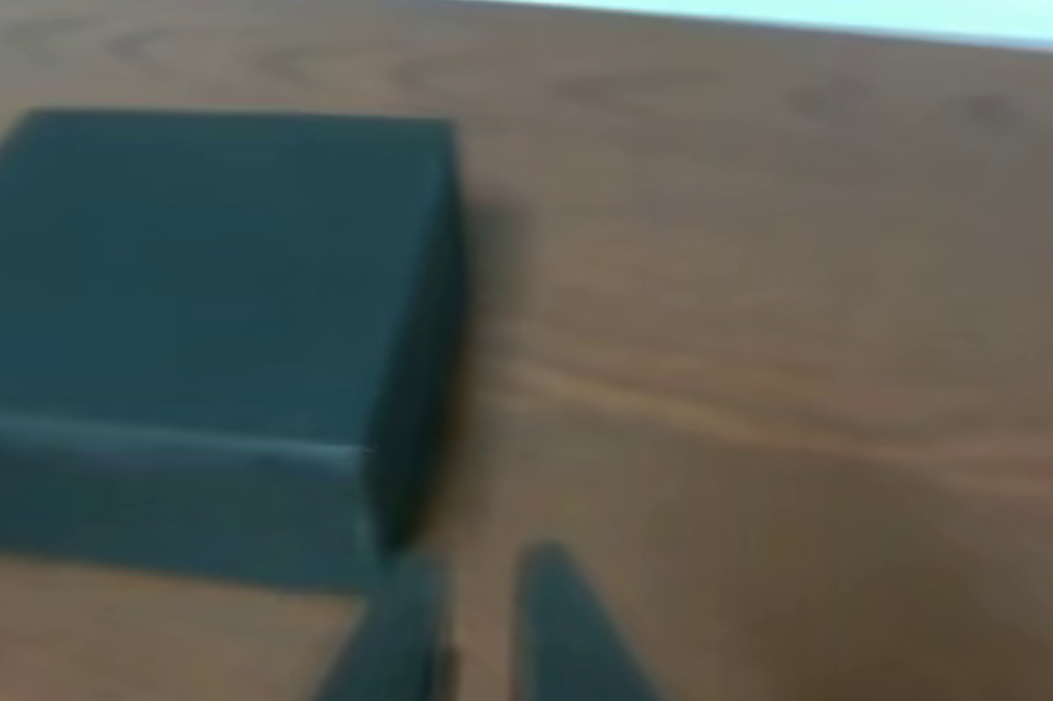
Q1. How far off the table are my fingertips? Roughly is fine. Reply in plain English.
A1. I'd estimate 0.23 metres.

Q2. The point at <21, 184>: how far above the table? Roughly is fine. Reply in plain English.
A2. Its height is 0.08 metres.

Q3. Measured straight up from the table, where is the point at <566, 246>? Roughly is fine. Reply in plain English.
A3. It's 0.00 metres up.

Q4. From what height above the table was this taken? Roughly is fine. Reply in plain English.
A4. It's 0.32 metres up.

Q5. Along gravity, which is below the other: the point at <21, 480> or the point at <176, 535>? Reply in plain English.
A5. It's the point at <176, 535>.

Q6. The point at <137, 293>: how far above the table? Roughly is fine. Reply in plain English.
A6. It's 0.08 metres up.

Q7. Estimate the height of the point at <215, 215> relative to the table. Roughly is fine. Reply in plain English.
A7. Its height is 0.08 metres.

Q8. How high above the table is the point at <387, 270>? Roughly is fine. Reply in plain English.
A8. It's 0.08 metres up.

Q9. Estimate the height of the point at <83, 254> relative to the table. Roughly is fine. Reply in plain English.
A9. It's 0.08 metres up.

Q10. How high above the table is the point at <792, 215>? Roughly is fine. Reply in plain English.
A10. Its height is 0.00 metres.

